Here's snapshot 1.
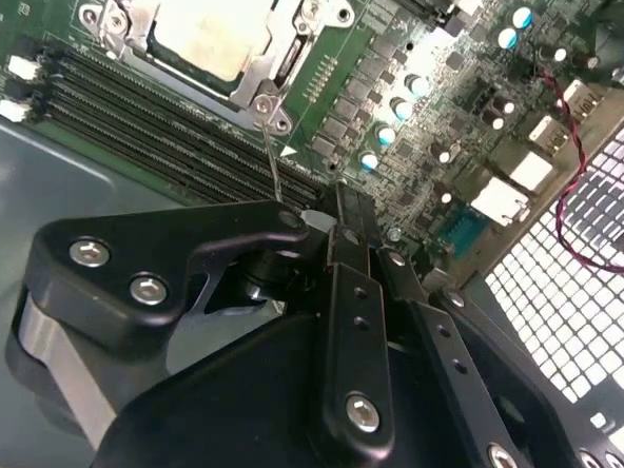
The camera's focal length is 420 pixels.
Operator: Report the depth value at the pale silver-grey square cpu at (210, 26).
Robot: Somewhere near 17.7 cm.
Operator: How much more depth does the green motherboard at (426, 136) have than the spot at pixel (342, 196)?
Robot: The green motherboard at (426, 136) is farther by 5.7 cm.
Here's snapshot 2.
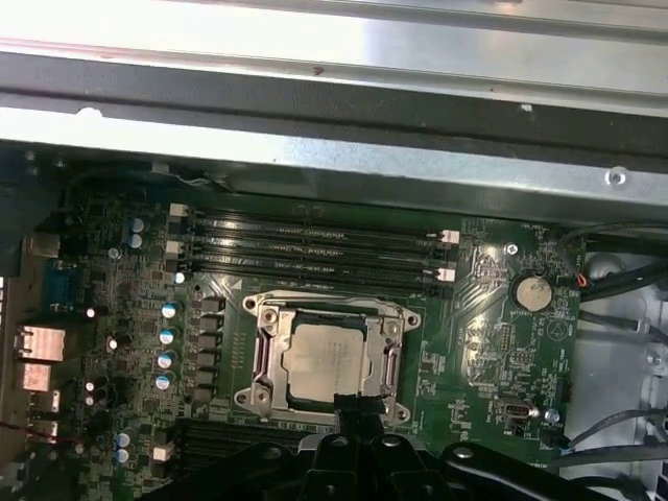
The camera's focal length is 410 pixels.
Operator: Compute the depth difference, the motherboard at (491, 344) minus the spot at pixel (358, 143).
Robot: The motherboard at (491, 344) is 15.3 cm farther back.
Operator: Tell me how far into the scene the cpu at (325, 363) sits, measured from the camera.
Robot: Somewhere near 23.6 cm.
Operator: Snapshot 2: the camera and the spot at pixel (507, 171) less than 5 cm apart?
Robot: nope
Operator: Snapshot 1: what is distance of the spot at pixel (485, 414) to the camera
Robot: Estimated at 7.3 cm.
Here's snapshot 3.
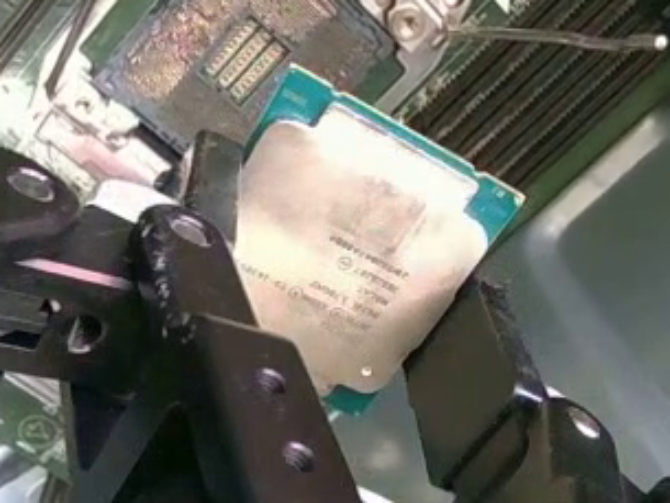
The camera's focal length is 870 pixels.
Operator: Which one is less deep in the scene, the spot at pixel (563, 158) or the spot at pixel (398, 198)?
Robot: The spot at pixel (398, 198) is closer.
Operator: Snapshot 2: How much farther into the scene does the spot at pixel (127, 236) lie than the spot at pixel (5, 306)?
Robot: That's about 3.5 cm.
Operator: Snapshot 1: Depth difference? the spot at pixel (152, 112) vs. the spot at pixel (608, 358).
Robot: Around 6.9 cm deeper.
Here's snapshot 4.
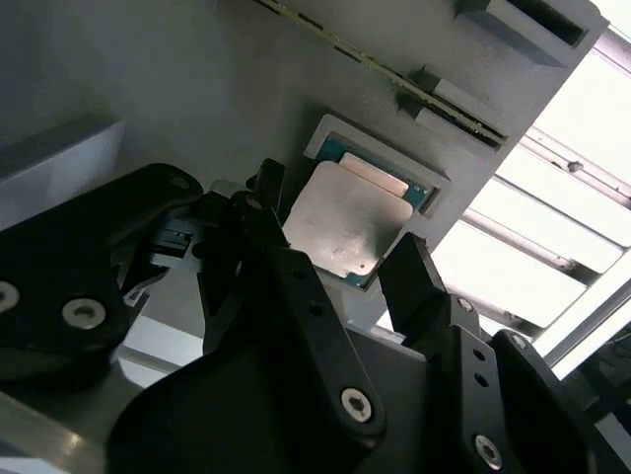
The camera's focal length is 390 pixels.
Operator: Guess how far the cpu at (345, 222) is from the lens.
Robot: Close to 15.5 cm.
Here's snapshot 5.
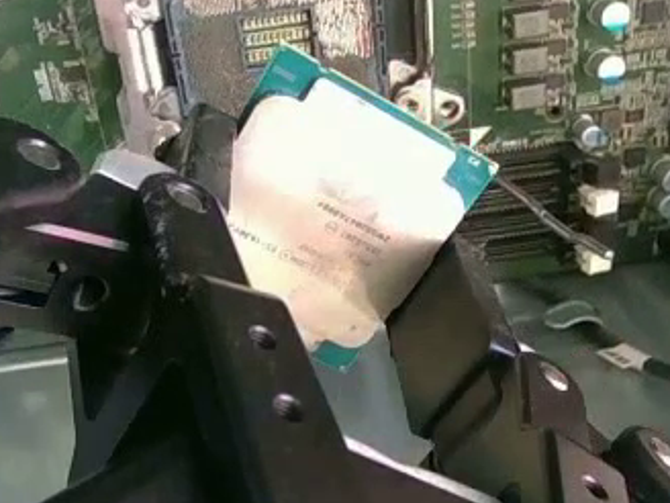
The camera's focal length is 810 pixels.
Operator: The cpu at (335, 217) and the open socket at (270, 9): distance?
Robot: Best guess: 9.7 cm.
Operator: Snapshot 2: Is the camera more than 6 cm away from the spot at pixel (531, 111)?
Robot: yep
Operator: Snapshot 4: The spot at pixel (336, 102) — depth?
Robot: Approximately 14.8 cm.
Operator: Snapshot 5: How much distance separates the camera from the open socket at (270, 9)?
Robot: Depth: 21.9 cm.
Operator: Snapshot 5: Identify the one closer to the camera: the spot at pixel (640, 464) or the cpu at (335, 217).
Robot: It's the spot at pixel (640, 464).
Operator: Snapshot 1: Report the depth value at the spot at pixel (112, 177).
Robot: Maybe 21.3 cm.
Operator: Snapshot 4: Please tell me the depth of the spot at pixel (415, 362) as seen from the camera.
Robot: Its depth is about 8.9 cm.
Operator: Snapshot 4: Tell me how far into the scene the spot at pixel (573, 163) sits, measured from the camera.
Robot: The spot at pixel (573, 163) sits about 16.7 cm away.
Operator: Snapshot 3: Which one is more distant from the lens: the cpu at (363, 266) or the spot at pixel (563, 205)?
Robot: The spot at pixel (563, 205) is the more distant one.
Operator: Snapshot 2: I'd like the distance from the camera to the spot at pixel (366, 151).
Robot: 9.0 cm or so.
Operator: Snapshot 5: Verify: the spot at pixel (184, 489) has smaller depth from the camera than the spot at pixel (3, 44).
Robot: yep
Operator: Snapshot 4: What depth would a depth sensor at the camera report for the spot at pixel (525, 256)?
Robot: Its depth is about 18.7 cm.
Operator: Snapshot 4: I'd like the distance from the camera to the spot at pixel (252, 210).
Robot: Close to 10.9 cm.
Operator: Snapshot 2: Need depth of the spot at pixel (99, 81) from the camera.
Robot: That's 9.0 cm.
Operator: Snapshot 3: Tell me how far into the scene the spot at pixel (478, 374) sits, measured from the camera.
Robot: Somewhere near 13.5 cm.
